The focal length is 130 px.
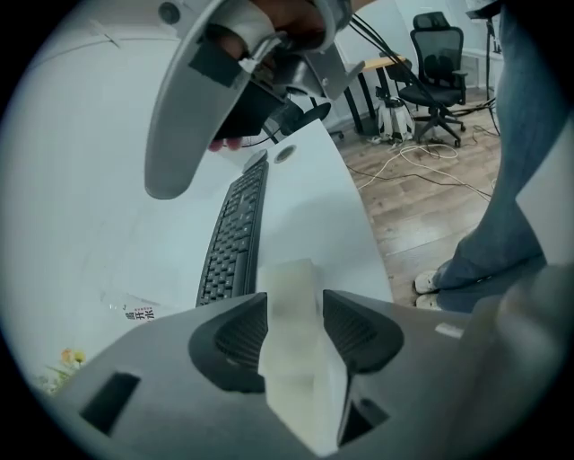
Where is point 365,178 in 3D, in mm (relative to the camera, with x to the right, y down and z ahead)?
(645, -433, 1032)

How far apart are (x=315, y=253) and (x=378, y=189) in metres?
1.073

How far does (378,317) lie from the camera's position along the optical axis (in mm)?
49

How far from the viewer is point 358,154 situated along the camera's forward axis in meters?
1.200

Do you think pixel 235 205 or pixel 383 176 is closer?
pixel 235 205

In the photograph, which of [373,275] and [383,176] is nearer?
[373,275]

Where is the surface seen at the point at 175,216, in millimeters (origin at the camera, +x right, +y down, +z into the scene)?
(-465, -49, 453)

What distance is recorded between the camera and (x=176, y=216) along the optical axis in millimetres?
458

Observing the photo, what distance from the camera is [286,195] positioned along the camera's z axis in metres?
0.222

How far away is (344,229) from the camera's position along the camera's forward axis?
13.7 centimetres

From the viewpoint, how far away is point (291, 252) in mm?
162

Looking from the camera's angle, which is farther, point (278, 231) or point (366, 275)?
point (278, 231)

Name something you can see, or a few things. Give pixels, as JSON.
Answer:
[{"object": "glasses case", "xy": [290, 292]}]

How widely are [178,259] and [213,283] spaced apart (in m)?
0.385

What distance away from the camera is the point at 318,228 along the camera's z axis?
0.157 metres

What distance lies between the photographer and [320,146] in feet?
0.784

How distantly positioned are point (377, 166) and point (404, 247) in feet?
2.465
